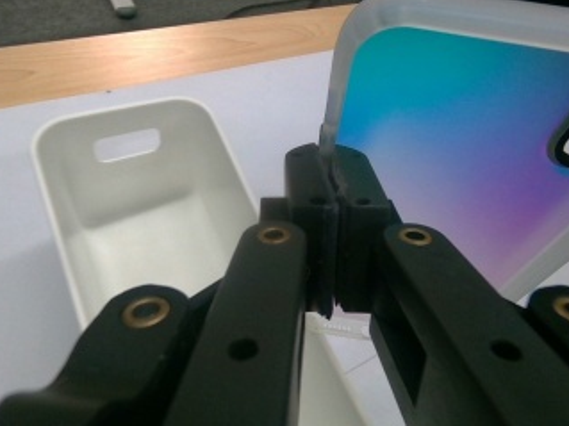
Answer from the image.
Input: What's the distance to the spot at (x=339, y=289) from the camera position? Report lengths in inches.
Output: About 3.5 in
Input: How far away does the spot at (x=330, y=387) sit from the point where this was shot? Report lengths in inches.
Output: About 7.4 in
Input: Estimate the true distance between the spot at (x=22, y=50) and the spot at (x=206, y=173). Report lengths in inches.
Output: About 10.0 in
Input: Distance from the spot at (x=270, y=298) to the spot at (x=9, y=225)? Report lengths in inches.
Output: About 11.0 in
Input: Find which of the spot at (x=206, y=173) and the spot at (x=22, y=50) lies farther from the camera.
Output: The spot at (x=22, y=50)
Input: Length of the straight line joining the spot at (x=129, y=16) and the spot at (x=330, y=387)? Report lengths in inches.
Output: About 59.6 in
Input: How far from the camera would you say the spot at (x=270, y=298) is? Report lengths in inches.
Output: About 2.5 in
